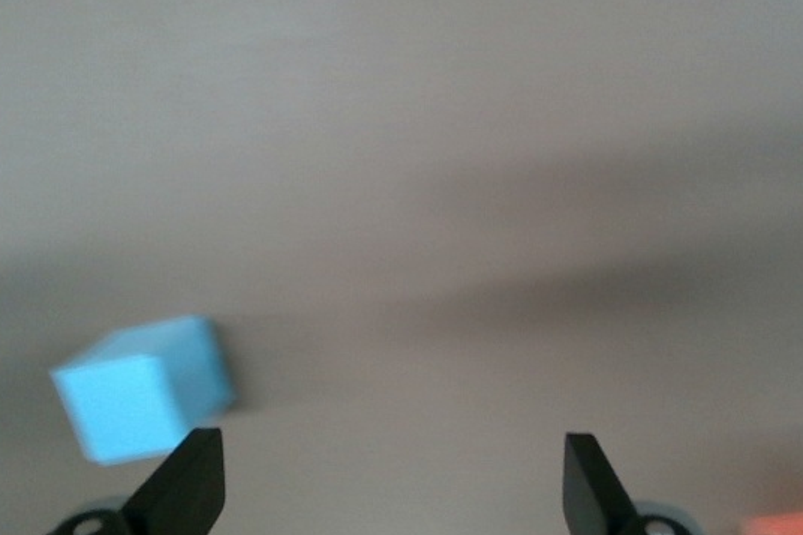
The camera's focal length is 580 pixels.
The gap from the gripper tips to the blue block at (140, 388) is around 23 cm.
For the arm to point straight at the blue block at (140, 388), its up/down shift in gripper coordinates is 5 cm down.
